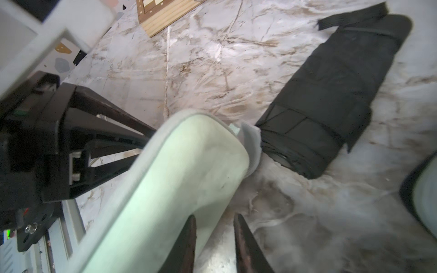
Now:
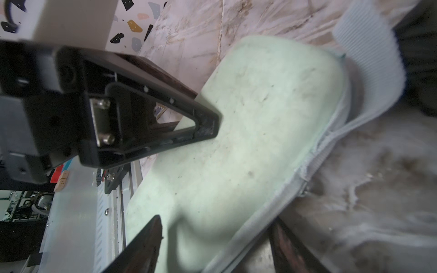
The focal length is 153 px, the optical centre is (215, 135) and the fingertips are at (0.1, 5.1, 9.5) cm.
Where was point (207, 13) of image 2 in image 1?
[152, 62]
